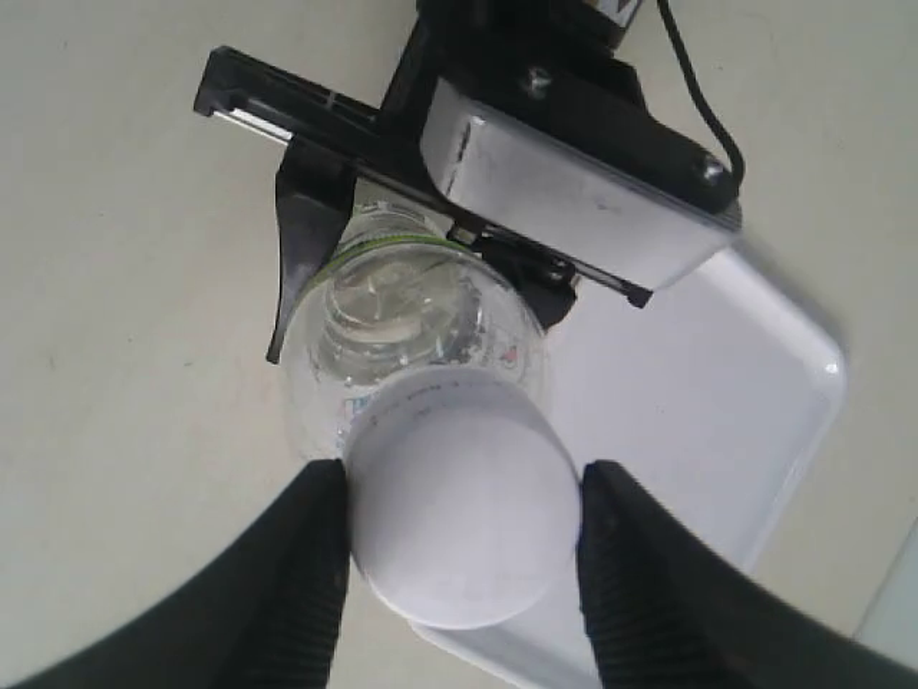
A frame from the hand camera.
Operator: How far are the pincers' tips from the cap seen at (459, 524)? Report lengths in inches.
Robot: 1.0 inches
